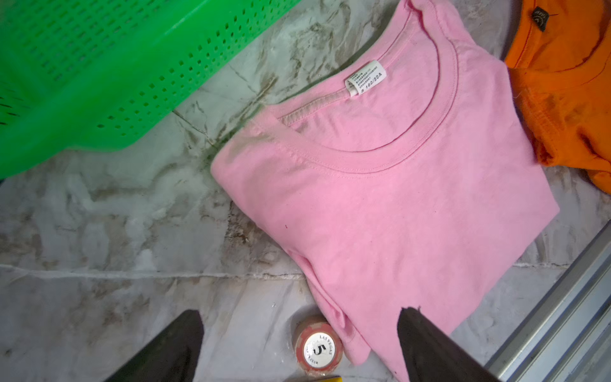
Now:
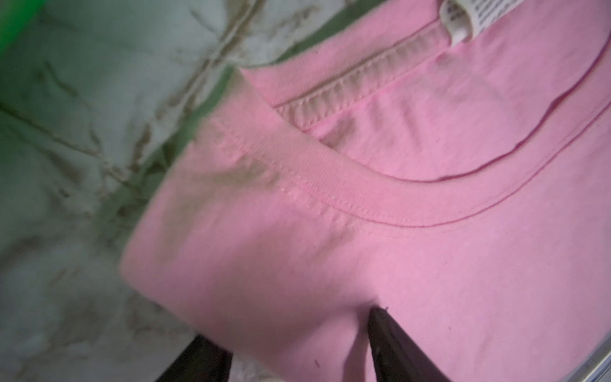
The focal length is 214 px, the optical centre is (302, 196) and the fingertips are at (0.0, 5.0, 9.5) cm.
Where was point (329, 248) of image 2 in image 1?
[293, 170]
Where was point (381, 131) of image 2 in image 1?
[319, 126]
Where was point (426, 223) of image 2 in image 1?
[345, 171]
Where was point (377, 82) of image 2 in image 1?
[316, 108]
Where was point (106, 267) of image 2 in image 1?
[197, 181]
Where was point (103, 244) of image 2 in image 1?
[198, 170]
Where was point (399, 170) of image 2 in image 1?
[329, 143]
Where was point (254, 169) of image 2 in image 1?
[265, 136]
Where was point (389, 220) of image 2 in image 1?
[323, 164]
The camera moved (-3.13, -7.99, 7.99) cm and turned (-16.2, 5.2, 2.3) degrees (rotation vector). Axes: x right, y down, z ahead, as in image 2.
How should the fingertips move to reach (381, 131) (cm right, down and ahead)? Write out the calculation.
In image 1: (319, 126)
Lens distortion: small
Corrected for the turn = (319, 126) rotated by (16.2, -5.2, -2.3) degrees = (296, 50)
Parallax in x = 296 − 381 = -85 px
Pixels from centre = 296 − 302 = -6 px
Depth = (focal length × move right − pixels from centre × move ahead) ÷ parallax = (214 × (-3.13) − (-6) × 7.99) ÷ (-85) = (-669.82 − (-47.94)) ÷ (-85) = -621.88 ÷ (-85) = 7.3 cm
Right of the camera = (x − centre x) × depth ÷ focal length = (381 − 302) × 7.3 ÷ 214 = 2.7 cm
Down from the camera = (y − centre y) × depth ÷ focal length = (131 − 196) × 7.3 ÷ 214 = -2.2 cm
Offset = (right, down, depth) − fingertips = (2.7, -2.2, 7.3) − (0.0, 5.0, 9.5) = (2.7, -7.2, -2.2) cm
Would the fingertips close on that exact spot? no
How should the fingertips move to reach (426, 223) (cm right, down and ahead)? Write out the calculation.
In image 1: (345, 171)
Lens distortion: small
Corrected for the turn = (345, 171) rotated by (16.2, -5.2, -2.3) degrees = (325, 105)
Parallax in y = 105 − 223 = -118 px
Pixels from centre = 105 − 196 = -91 px
Depth = (focal length × move down − pixels from centre × move ahead) ÷ parallax = (214 × (-7.99) − (-91) × 7.99) ÷ (-118) = (-1709.86 − (-727.09)) ÷ (-118) = -982.77 ÷ (-118) = 8.3 cm
Right of the camera = (x − centre x) × depth ÷ focal length = (426 − 302) × 8.3 ÷ 214 = 4.8 cm
Down from the camera = (y − centre y) × depth ÷ focal length = (223 − 196) × 8.3 ÷ 214 = 1.0 cm
Offset = (right, down, depth) − fingertips = (4.8, 1.0, 8.3) − (0.0, 5.0, 9.5) = (4.8, -4.0, -1.2) cm
Would the fingertips close on that exact spot? no
